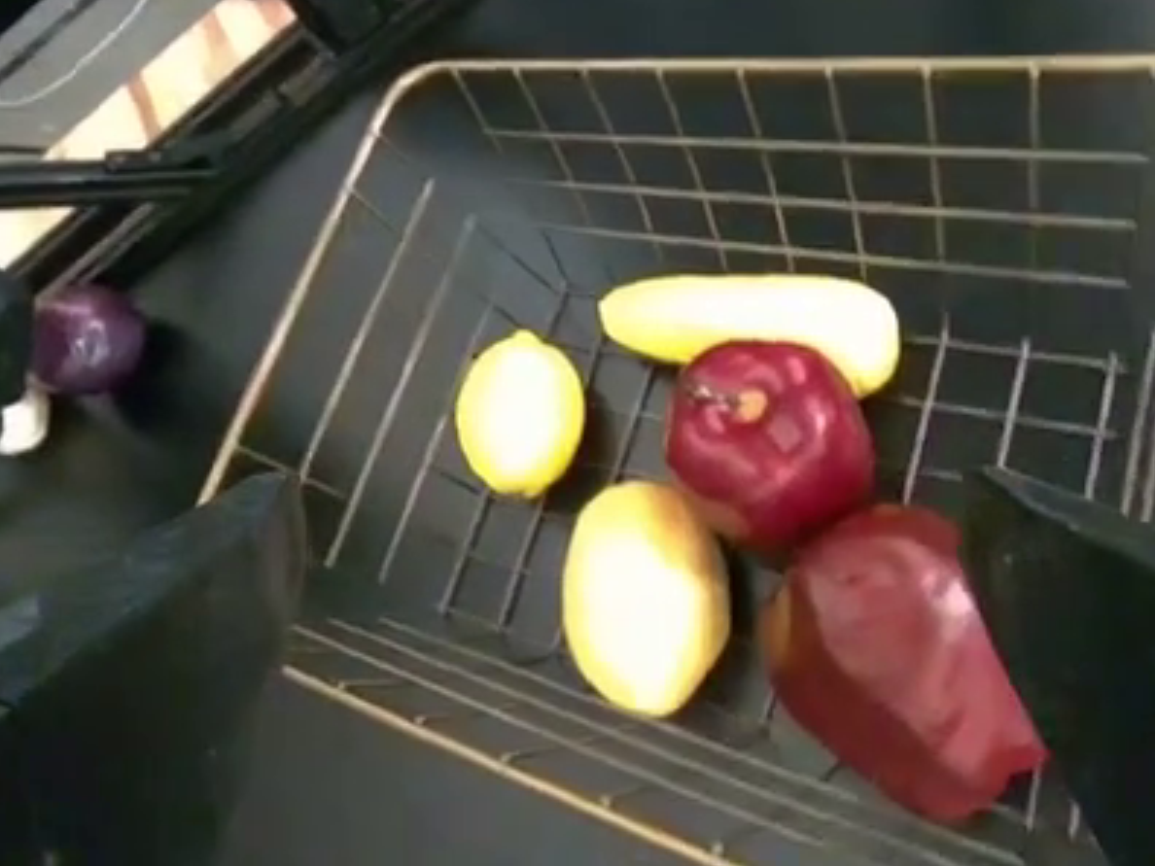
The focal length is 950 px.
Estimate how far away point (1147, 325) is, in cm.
33.7
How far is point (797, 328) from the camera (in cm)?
35.4
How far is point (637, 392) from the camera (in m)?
0.413
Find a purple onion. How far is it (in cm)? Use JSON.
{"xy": [88, 339], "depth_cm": 53.1}
